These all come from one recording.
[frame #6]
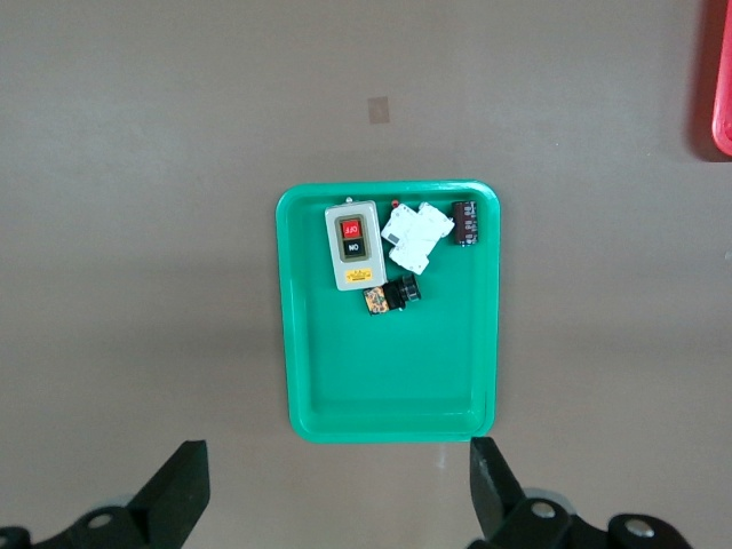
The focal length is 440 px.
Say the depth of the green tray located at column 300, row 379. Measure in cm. 56.7
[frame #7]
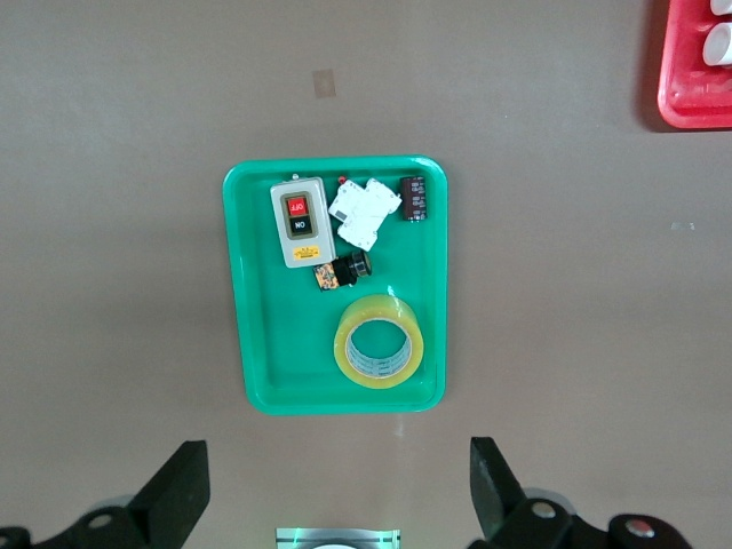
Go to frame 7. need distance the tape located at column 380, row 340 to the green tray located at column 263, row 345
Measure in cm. 15.6
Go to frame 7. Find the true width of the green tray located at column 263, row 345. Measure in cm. 26.4
